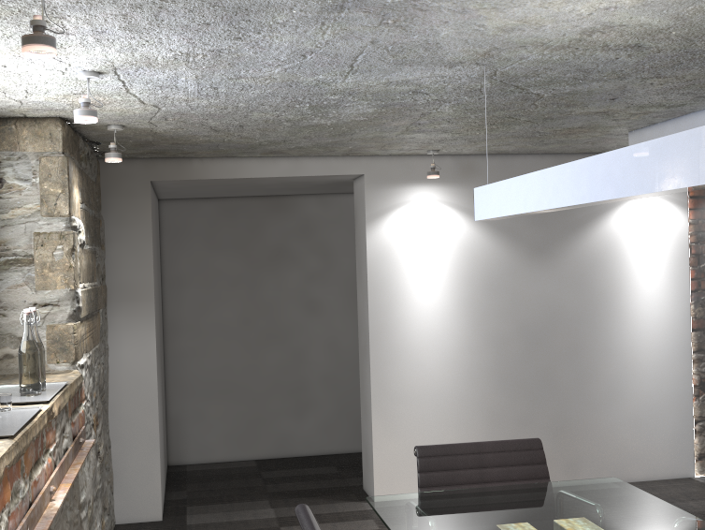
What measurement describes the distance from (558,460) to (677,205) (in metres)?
1.84

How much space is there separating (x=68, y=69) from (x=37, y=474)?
4.19ft

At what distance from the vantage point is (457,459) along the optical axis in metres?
2.95

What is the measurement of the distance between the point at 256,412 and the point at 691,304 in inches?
126

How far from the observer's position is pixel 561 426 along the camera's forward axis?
5375mm

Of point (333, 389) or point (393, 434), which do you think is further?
point (333, 389)

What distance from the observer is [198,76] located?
2827 millimetres

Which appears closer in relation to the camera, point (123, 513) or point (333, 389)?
point (123, 513)

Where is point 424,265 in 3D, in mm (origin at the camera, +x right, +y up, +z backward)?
(451, -3, -5195)

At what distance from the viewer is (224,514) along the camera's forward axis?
497 cm

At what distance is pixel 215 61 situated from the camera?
2629 millimetres

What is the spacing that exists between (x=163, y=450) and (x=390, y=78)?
341cm

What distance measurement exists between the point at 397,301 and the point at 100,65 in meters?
2.90

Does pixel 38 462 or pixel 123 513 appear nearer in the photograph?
pixel 38 462

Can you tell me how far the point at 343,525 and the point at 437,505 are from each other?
2174mm

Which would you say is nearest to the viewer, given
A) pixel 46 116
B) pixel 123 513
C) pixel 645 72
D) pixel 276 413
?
pixel 645 72

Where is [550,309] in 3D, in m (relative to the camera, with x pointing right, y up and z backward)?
(1.27, -0.29, -5.36)

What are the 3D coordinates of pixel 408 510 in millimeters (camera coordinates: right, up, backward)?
(175, -776, -2622)

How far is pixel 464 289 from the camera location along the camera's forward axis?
525 centimetres

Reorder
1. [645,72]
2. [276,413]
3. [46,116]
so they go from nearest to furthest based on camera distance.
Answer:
[645,72] < [46,116] < [276,413]

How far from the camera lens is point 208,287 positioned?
6277 mm

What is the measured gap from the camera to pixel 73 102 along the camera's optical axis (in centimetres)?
318

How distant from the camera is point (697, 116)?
155 inches
